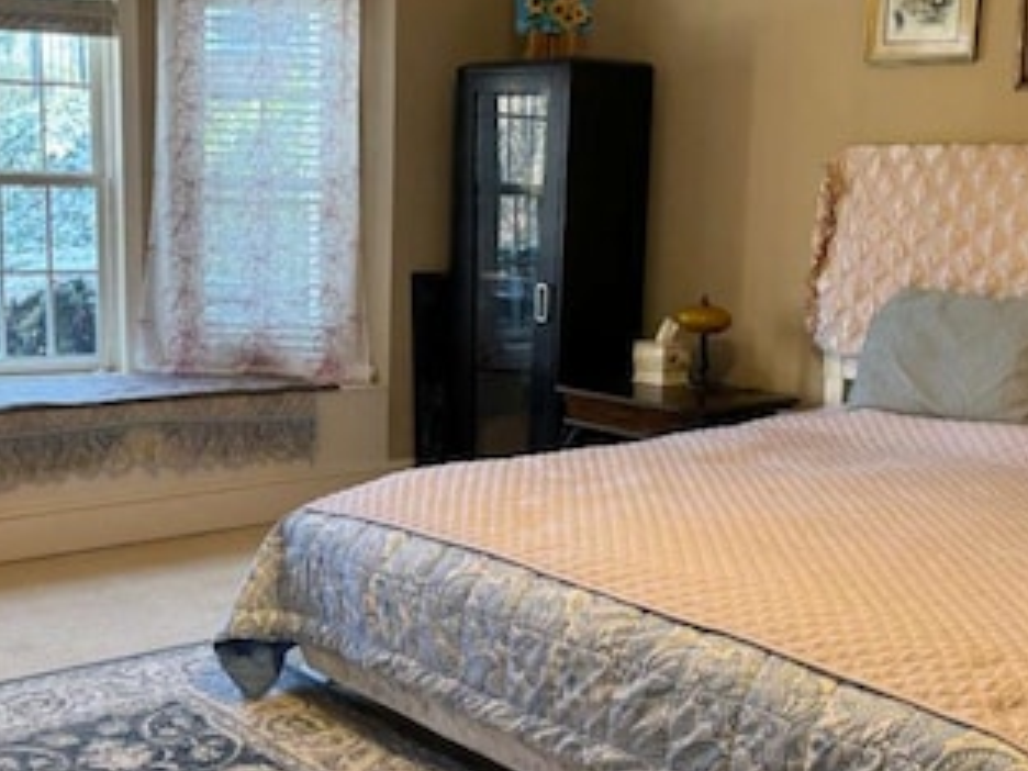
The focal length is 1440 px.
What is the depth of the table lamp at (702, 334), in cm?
482.4
